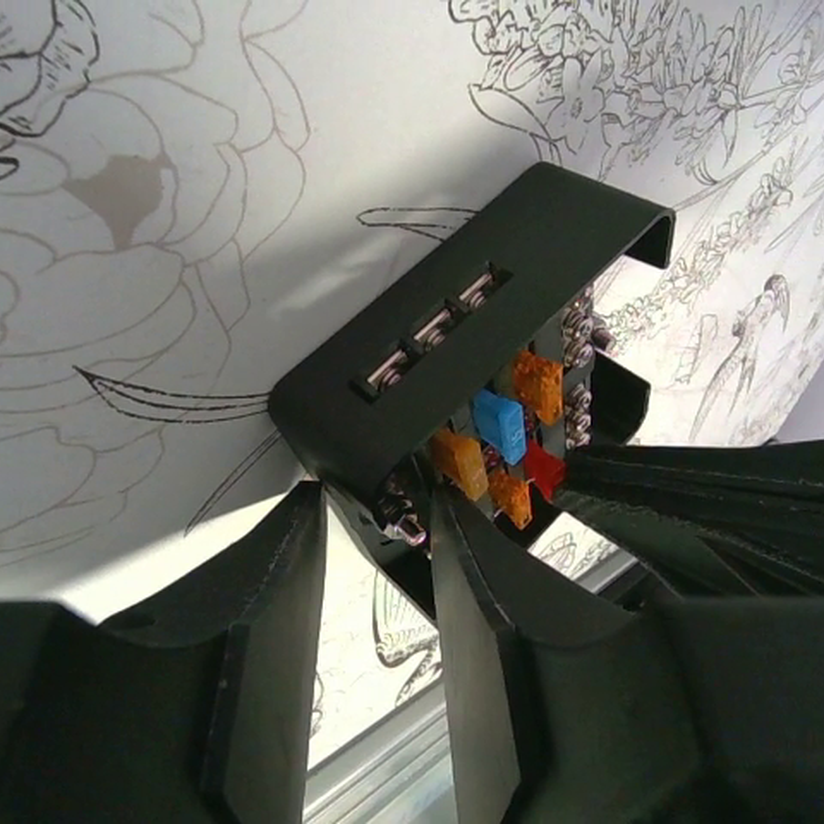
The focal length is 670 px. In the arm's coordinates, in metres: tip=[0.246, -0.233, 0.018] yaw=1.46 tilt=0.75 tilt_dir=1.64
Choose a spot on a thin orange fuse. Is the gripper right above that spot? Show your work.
Thin orange fuse: at (455, 454)
Spot straight below the gripper: (357, 495)
Offset right in the picture ≈ 0.013 m
Offset up in the picture ≈ 0.016 m
Picture right, in the arm's axes = (cos(yaw), sin(yaw)) = (cos(1.46), sin(1.46)) = (0.111, 0.994)
Picture up, in the arm's axes = (-sin(yaw), cos(yaw)) = (-0.994, 0.111)
Move = offset right * picture right + offset up * picture up = 0.013 * (0.111, 0.994) + 0.016 * (-0.994, 0.111) = (-0.014, 0.015) m
New position = tip + move = (0.246, -0.233) + (-0.014, 0.015) = (0.232, -0.218) m
Distance to move = sqrt((-0.014)^2 + 0.015^2) = 0.021 m
Lined up (within 0.02 m)? 0.021 >= 0.02, so no
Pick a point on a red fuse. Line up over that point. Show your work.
Red fuse: at (546, 471)
Spot straight below the gripper: (357, 495)
Offset right in the picture ≈ 0.041 m
Offset up in the picture ≈ -0.006 m (measured in the arm's xy plane; from this camera angle, the point appears above the landing spot)
Picture right, in the arm's axes = (cos(yaw), sin(yaw)) = (cos(1.46), sin(1.46)) = (0.111, 0.994)
Picture up, in the arm's axes = (-sin(yaw), cos(yaw)) = (-0.994, 0.111)
Move = offset right * picture right + offset up * picture up = 0.041 * (0.111, 0.994) + (-0.006) * (-0.994, 0.111) = (0.011, 0.040) m
New position = tip + move = (0.246, -0.233) + (0.011, 0.040) = (0.257, -0.193) m
Distance to move = sqrt(0.011^2 + 0.040^2) = 0.041 m
Already lined up (within 0.02 m)? 0.041 >= 0.02, so no
